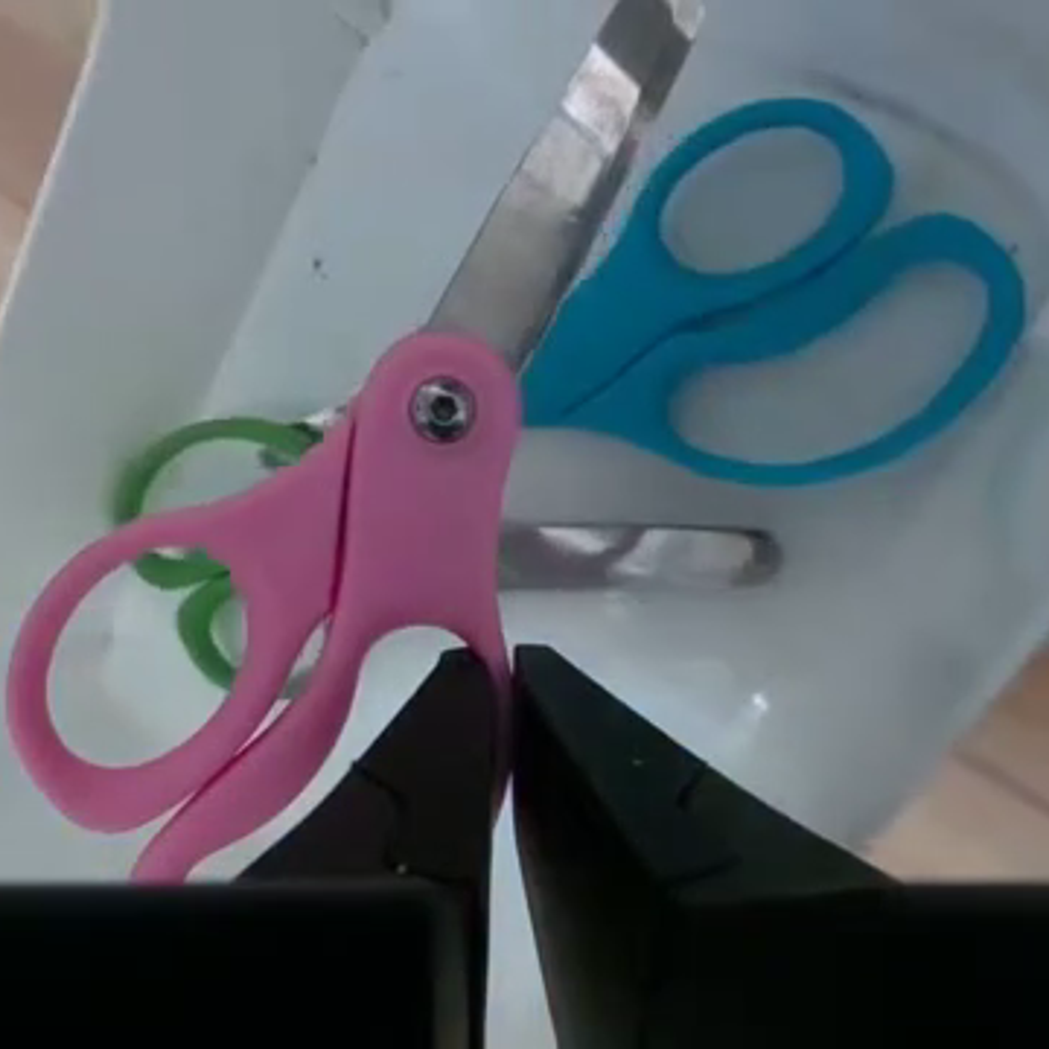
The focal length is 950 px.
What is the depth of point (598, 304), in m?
0.15
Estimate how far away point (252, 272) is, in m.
0.18
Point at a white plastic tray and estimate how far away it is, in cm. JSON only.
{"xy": [295, 141], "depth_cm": 17.4}
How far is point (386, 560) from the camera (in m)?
0.10
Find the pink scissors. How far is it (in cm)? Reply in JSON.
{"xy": [354, 543], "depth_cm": 10.3}
